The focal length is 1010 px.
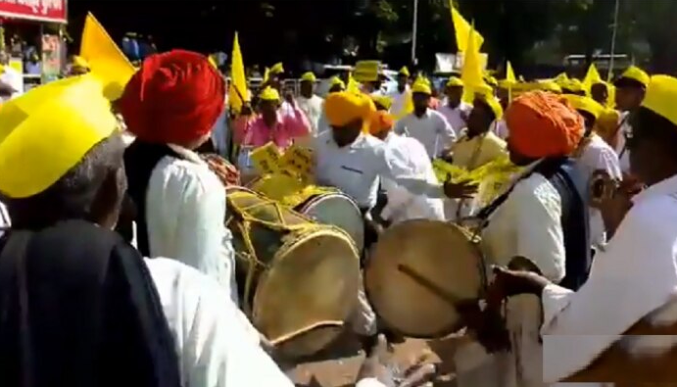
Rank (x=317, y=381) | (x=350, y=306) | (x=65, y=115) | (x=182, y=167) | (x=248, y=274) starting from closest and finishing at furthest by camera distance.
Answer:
1. (x=65, y=115)
2. (x=182, y=167)
3. (x=248, y=274)
4. (x=350, y=306)
5. (x=317, y=381)

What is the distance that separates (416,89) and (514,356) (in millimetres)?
7060

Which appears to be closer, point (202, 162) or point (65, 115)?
point (65, 115)

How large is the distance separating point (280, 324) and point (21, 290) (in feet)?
8.25

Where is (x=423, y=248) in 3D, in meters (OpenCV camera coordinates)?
(0.41, 0.26, 4.85)

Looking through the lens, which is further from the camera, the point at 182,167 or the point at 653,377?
the point at 182,167

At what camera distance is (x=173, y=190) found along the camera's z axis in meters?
3.04

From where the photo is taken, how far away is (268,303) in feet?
13.4

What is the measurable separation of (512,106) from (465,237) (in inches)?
25.0

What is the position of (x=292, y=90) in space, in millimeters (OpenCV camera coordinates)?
(-778, -1738, 17141)

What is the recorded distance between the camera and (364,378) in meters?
2.00

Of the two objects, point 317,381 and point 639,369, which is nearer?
point 639,369

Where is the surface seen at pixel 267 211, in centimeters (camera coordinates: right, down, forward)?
(-29, 7, 420)

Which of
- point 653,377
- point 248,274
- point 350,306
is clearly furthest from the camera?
point 350,306

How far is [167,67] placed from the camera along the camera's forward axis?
331 cm

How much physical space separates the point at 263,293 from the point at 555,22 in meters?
39.9

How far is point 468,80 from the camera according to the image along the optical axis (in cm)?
942

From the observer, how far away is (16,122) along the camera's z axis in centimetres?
185

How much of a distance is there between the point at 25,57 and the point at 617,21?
27759 millimetres

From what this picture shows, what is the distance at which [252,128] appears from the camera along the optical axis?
10.5 m

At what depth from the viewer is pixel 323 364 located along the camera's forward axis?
588 cm

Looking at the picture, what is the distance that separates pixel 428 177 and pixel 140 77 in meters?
3.94

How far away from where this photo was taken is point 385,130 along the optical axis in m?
7.96
